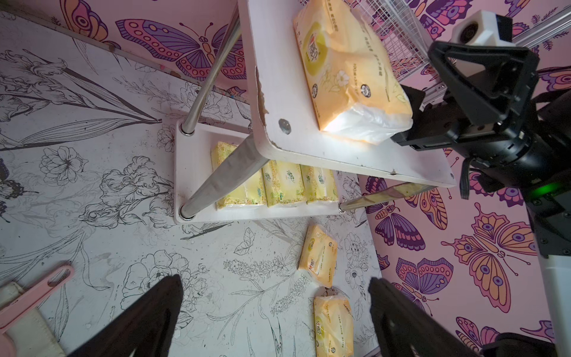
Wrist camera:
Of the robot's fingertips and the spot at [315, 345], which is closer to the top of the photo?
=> The robot's fingertips are closer to the top edge than the spot at [315, 345].
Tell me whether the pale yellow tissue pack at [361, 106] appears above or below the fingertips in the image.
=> The pale yellow tissue pack at [361, 106] appears above the fingertips in the image.
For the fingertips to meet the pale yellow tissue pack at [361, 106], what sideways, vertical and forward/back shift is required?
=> To get to the pale yellow tissue pack at [361, 106]: 7 cm right, 6 cm up and 10 cm forward.
